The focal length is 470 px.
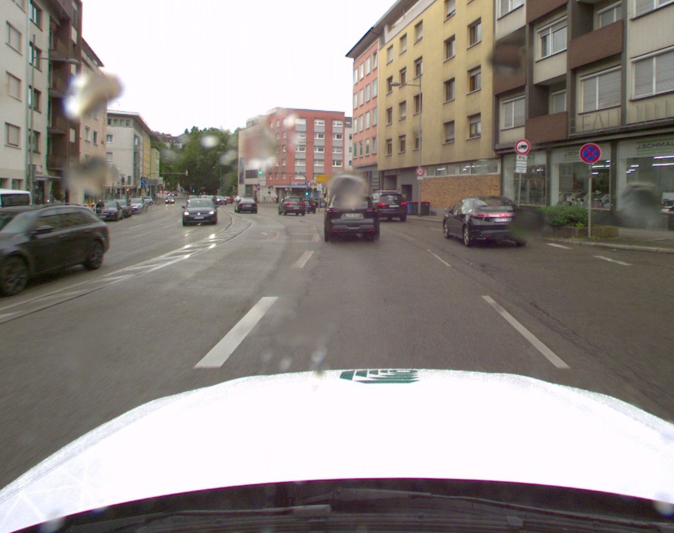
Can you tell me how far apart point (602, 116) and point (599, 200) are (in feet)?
11.4

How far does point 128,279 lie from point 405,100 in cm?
3208

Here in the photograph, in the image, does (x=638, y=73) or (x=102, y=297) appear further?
(x=638, y=73)

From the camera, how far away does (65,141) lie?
3939cm

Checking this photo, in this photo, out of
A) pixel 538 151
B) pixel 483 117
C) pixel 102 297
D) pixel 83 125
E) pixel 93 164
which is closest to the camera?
pixel 102 297

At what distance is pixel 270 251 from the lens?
13.3 meters

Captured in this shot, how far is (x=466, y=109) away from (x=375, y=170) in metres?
19.8

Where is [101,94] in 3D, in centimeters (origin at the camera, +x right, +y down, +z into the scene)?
(-2755, -2006, 5582)

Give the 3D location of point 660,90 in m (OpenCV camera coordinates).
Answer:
(11.06, -5.82, 14.64)

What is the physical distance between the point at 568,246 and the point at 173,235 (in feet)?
47.2

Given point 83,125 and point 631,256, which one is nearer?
point 631,256

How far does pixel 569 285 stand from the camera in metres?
7.45

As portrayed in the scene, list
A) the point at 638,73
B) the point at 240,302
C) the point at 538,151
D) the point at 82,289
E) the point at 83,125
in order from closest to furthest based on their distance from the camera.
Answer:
1. the point at 240,302
2. the point at 82,289
3. the point at 638,73
4. the point at 538,151
5. the point at 83,125

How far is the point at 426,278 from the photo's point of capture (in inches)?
338

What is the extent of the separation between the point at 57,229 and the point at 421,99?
99.7ft

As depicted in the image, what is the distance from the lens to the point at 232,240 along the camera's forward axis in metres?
16.5

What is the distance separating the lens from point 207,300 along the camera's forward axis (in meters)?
7.30

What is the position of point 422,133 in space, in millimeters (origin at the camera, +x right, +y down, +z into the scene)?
(6466, -9716, 33968)

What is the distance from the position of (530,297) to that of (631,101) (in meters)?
13.2

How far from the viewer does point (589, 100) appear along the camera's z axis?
18144 millimetres

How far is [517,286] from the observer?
7.63 meters

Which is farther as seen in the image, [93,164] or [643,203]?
[93,164]

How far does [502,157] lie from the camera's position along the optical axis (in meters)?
24.7
